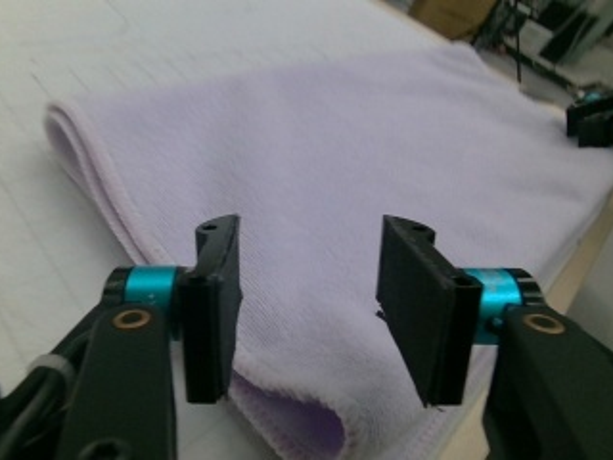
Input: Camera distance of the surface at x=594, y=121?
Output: 32cm
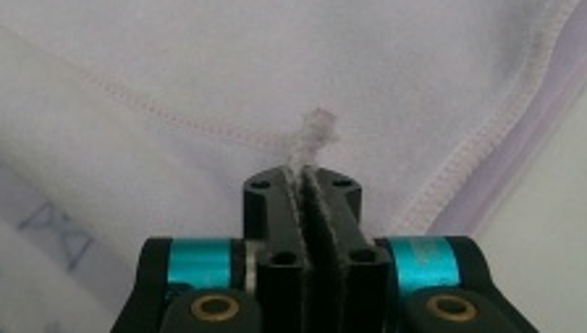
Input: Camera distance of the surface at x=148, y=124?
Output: 17cm
